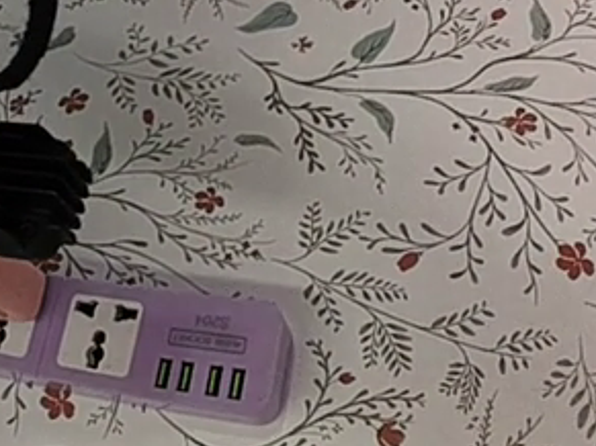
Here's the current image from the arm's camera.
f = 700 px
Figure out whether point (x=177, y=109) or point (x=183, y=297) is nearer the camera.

Point (x=183, y=297)

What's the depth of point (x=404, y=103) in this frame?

Approx. 35.4 cm

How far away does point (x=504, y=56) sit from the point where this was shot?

Approx. 35.8 cm

